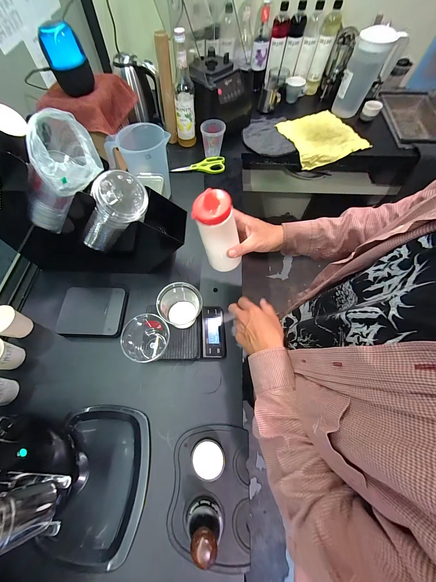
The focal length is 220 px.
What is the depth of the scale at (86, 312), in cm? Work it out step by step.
Edge pixels: (59, 313), (124, 313)
Actual span across the view ≈ 16.9 cm
Span in the image = 124 - 59 = 65 px
Depth = focal length * actual span / span in the image = 220 * 16.9 / 65 = 57.2 cm
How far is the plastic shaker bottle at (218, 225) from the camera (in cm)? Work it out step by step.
Edge pixels: (207, 188), (223, 272)
Actual span across the view ≈ 15.6 cm
Span in the image = sqrt((223 - 207)^2 + (272 - 188)^2) = 86 px
Depth = focal length * actual span / span in the image = 220 * 15.6 / 86 = 39.9 cm
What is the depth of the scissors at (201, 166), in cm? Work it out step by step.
Edge pixels: (172, 169), (225, 167)
Actual span across the view ≈ 20.2 cm
Span in the image = sqrt((225 - 172)^2 + (169 - 167)^2) = 53 px
Depth = focal length * actual span / span in the image = 220 * 20.2 / 53 = 83.8 cm
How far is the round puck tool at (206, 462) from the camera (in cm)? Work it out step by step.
Edge pixels: (208, 439), (208, 481)
Actual span across the view ≈ 8.2 cm
Span in the image = 481 - 439 = 42 px
Depth = focal length * actual span / span in the image = 220 * 8.2 / 42 = 43.0 cm
